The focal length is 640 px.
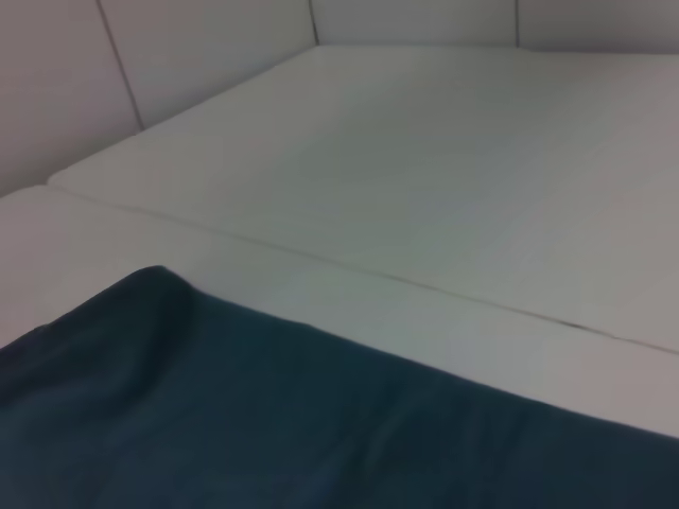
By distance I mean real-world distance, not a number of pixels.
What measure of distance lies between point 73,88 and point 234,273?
0.504 m

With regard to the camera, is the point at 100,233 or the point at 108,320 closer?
the point at 108,320

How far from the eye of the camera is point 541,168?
625 millimetres

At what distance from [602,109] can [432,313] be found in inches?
15.86

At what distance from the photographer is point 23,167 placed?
87.3cm

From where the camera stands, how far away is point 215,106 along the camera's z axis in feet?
3.279

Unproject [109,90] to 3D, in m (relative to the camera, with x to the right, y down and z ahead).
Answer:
(-0.340, -0.239, 0.935)

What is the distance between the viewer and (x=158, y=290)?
49.9cm

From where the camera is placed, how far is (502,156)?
0.665m

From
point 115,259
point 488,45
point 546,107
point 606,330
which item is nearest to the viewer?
point 606,330

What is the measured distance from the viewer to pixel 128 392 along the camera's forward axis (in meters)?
0.437

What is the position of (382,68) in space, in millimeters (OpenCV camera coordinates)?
(58, -299, 1025)

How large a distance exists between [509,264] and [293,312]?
0.557 ft

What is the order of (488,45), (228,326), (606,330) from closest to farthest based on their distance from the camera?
(606,330)
(228,326)
(488,45)

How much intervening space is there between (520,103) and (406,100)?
0.516 feet

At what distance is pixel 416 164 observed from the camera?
684 mm

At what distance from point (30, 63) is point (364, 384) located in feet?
2.279

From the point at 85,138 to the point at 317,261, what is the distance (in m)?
0.543

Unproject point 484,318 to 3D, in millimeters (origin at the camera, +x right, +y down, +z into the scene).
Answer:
(95, 43, 443)

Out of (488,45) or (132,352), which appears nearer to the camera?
(132,352)

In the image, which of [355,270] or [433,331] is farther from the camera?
[355,270]

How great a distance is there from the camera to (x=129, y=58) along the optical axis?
0.945 m

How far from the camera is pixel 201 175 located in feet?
2.511
